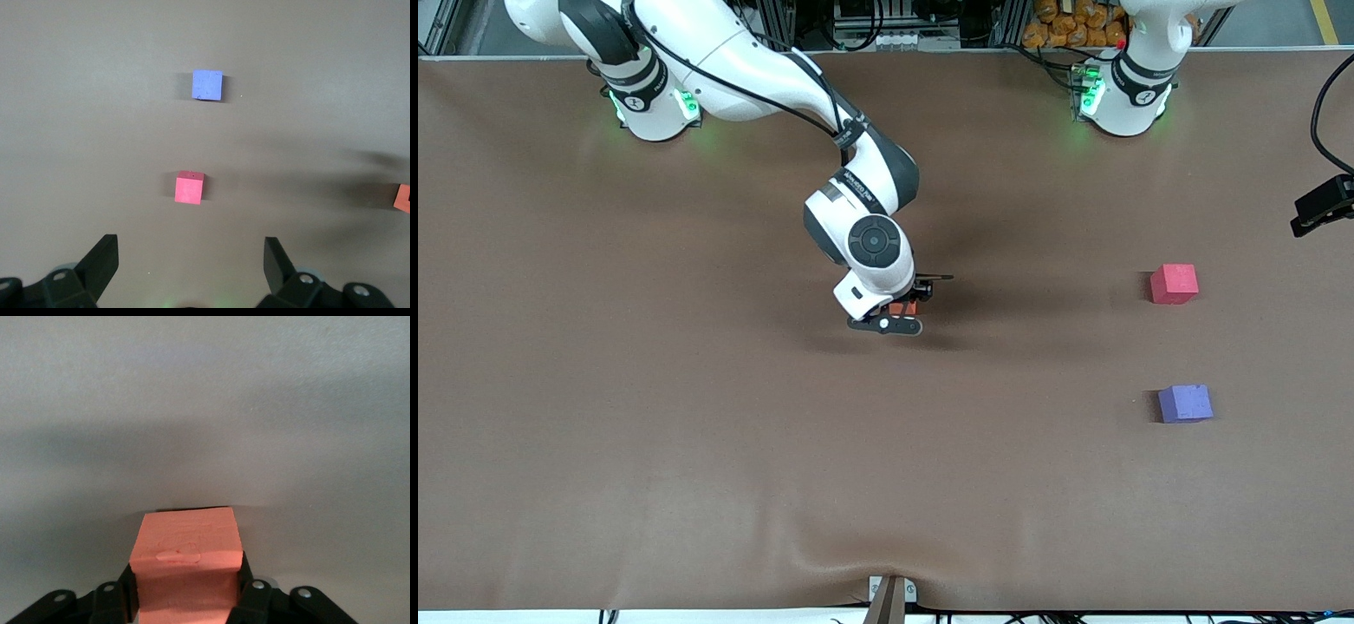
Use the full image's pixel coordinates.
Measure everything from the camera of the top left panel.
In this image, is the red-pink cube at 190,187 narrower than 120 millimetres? Yes
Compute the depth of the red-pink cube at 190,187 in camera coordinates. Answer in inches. 22.4 inches
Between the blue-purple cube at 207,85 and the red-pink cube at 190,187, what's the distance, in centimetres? 23.0 centimetres
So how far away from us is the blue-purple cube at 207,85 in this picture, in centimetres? 51.9 centimetres
